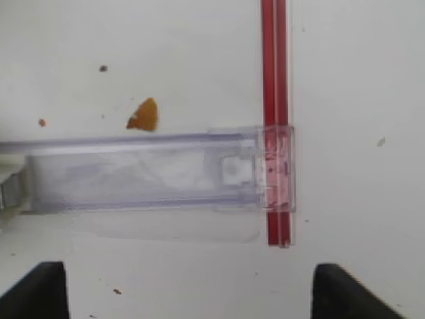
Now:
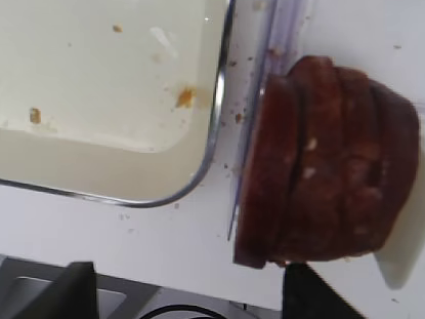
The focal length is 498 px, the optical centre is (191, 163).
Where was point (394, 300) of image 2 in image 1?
[92, 315]
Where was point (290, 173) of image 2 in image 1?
out of view
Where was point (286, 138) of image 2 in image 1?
out of view
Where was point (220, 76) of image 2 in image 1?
out of view
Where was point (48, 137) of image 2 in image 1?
out of view
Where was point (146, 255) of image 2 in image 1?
out of view
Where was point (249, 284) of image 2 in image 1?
out of view
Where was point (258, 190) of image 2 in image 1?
out of view
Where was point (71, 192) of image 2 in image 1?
out of view
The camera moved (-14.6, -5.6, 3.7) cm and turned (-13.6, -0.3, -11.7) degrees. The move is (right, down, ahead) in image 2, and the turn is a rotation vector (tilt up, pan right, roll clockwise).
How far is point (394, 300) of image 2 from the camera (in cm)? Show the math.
Match in image 1: (92, 315)
Lens distortion: small
Corrected for the turn = (92, 315) rotated by (13.6, 0.3, 11.7) degrees = (82, 171)
Shift in x = 82 - 394 = -312 px
Pixels from centre = 82 - 191 = -109 px
Depth = (focal length * move right - pixels from centre * move ahead) / shift = (498 * (-14.6) - (-109) * 3.7) / (-312) = (-7270.8 - (-403.3)) / (-312) = -6867.5 / (-312) = 22.0 cm
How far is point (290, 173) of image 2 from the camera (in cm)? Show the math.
Match in image 1: out of view, so can't triangulate
Estimated depth ≈ 12.8 cm
